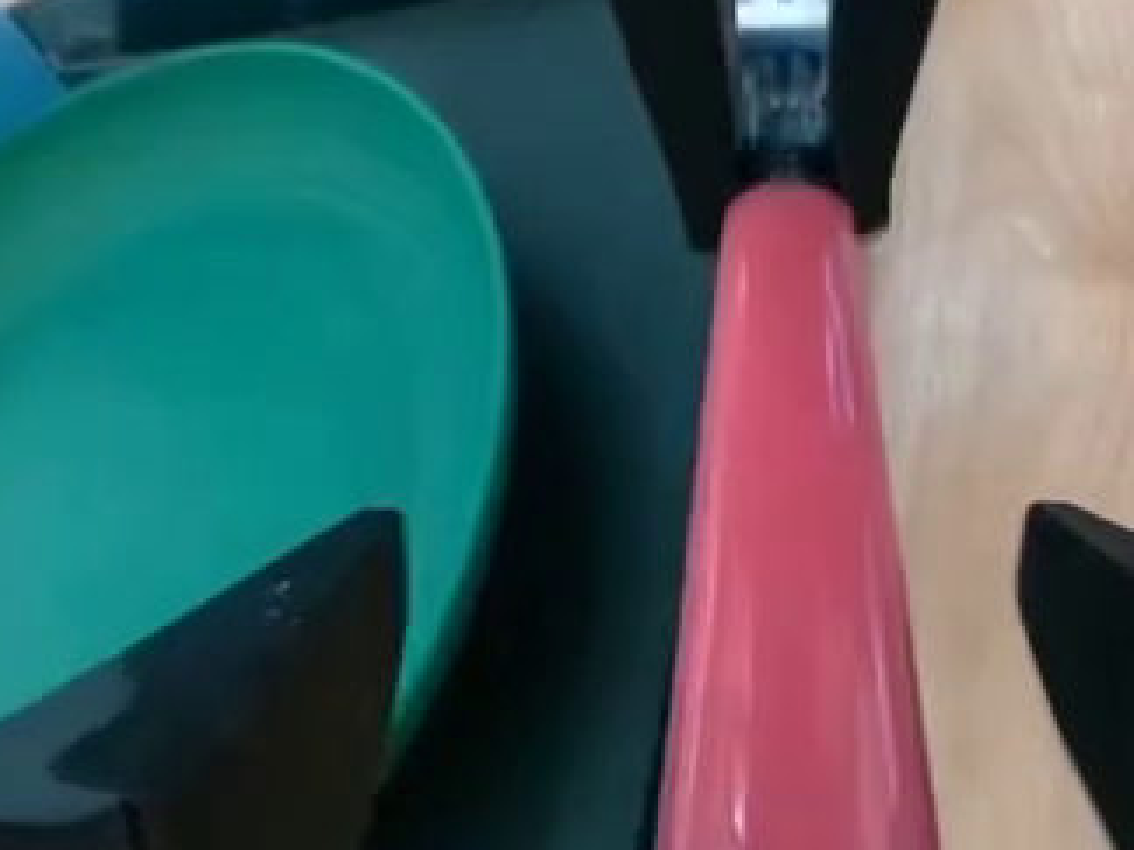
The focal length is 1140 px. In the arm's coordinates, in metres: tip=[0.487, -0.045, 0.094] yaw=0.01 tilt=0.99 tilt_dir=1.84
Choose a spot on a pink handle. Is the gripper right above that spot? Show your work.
Pink handle: pixel (785, 603)
Going straight down, the gripper lands at: (893, 797)
Error right in the image ≈ 0.012 m, ignoring height (the point only appears left of the landing spot because of the viewpoint)
Error up in the image ≈ -0.016 m, ignoring height (the point only appears above the landing spot because of the viewpoint)
Image right, in the arm's axes = (cos(yaw), sin(yaw)) = (cos(0.01), sin(0.01)) = (1.000, 0.010)
Image up, in the arm's axes = (-sin(yaw), cos(yaw)) = (-0.010, 1.000)
Move = error right · image right + error up · image up = 0.012 · (1.000, 0.010) + (-0.016) · (-0.010, 1.000) = (0.012, -0.016) m
Target = tip + move = (0.487, -0.045) + (0.012, -0.016) = (0.499, -0.061) m
Distance to move = √(0.012² + (-0.016)²) = 0.02000 m
Lined up (within 0.02 m)? 0.02000 ≥ 0.02, so no
